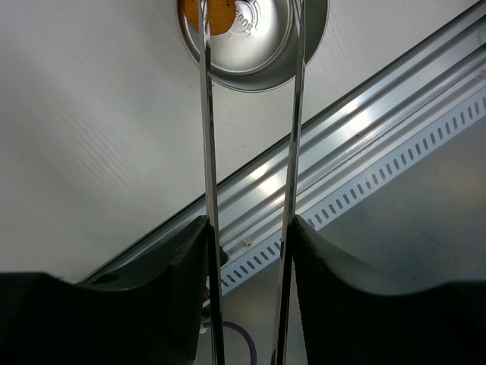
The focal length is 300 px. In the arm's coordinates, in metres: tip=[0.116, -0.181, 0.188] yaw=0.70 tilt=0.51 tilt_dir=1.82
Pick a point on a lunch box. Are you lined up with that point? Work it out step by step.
Lunch box: at (263, 46)
Spot straight below the gripper: (210, 133)
Error right in the image ≈ 0.054 m
Error up in the image ≈ 0.083 m
Image right, in the arm's axes = (cos(yaw), sin(yaw)) = (cos(0.70), sin(0.70)) = (0.765, 0.644)
Image up, in the arm's axes = (-sin(yaw), cos(yaw)) = (-0.644, 0.765)
Move = error right × image right + error up × image up = 0.054 × (0.765, 0.644) + 0.083 × (-0.644, 0.765) = (-0.012, 0.098) m
Goal = tip + move = (0.116, -0.181) + (-0.012, 0.098) = (0.104, -0.083) m
Distance to move = √((-0.012)² + 0.098²) = 0.099 m
Lined up (within 0.02 m)? 0.099 ≥ 0.02, so no
